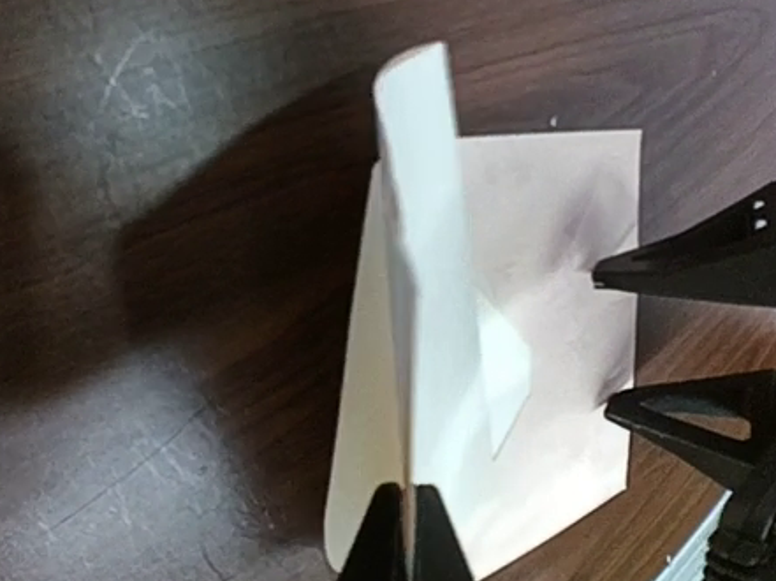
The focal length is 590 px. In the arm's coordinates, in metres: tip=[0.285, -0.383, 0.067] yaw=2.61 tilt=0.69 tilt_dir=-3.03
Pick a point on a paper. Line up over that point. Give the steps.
Paper: at (512, 453)
Going straight down, the gripper lands at: (272, 400)
Error right in the image: about 0.087 m
Error up in the image: about -0.038 m
Image right, in the arm's axes = (cos(yaw), sin(yaw)) = (cos(2.61), sin(2.61)) = (-0.862, 0.507)
Image up, in the arm's axes = (-sin(yaw), cos(yaw)) = (-0.507, -0.862)
Move = error right * image right + error up * image up = 0.087 * (-0.862, 0.507) + (-0.038) * (-0.507, -0.862) = (-0.056, 0.077) m
Target = tip + move = (0.285, -0.383) + (-0.056, 0.077) = (0.229, -0.306) m
Length of the move = sqrt((-0.056)^2 + 0.077^2) = 0.095 m
Lined up before moving (within 0.02 m)? 0.095 >= 0.02, so no
